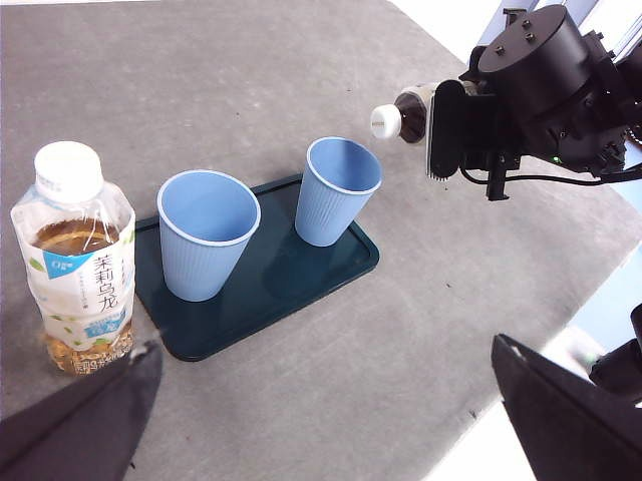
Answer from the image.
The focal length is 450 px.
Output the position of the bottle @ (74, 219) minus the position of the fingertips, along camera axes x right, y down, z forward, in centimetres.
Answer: (-14.5, -4.2, 13.7)
